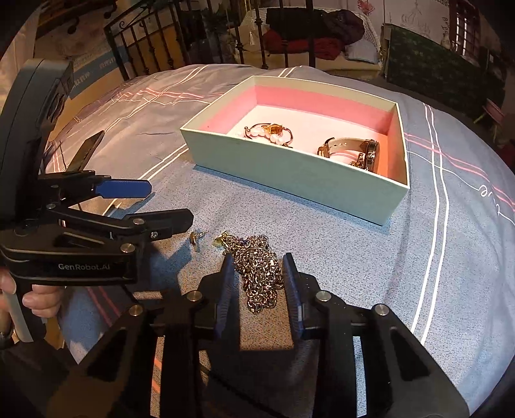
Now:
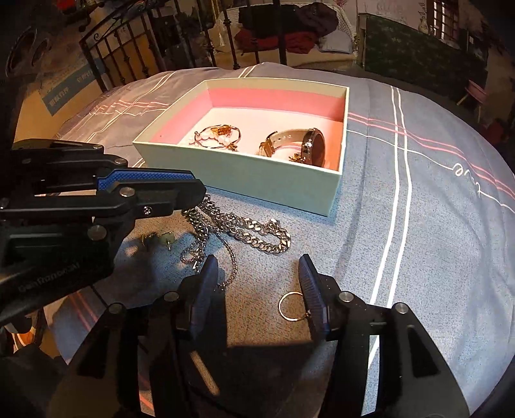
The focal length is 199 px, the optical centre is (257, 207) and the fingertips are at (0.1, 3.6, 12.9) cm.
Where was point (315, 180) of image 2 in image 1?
[383, 191]
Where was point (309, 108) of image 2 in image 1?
[357, 118]
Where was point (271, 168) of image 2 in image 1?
[341, 173]
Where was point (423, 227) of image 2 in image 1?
[457, 241]
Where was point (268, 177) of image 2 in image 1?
[335, 181]
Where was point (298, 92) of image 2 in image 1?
[346, 100]
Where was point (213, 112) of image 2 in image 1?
[258, 109]
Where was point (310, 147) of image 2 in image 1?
[373, 159]
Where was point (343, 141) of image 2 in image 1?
[406, 157]
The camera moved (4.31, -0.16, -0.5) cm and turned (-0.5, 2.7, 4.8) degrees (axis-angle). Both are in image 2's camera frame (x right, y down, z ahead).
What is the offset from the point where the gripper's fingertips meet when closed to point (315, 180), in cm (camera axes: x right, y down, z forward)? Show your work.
Same point in image 1: (383, 191)
Lens distortion: too large to triangulate
Depth by eye ≈ 12.2 cm
Right of the camera ≈ 3.8 cm
Down from the camera ≈ -1.7 cm
From the fingertips = (right, down, depth) - fingertips = (3.8, -1.7, 12.2) - (0.1, 3.6, 12.9) = (3.7, -5.3, -0.7) cm
Would the fingertips close on that exact spot? no
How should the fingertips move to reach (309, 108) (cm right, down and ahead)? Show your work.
Same point in image 1: (357, 118)
Lens distortion: too large to triangulate
Depth by eye ≈ 22.5 cm
Right of the camera ≈ 6.8 cm
Down from the camera ≈ -12.7 cm
From the fingertips = (right, down, depth) - fingertips = (6.8, -12.7, 22.5) - (0.1, 3.6, 12.9) = (6.7, -16.3, 9.6) cm
Would the fingertips close on that exact spot? no
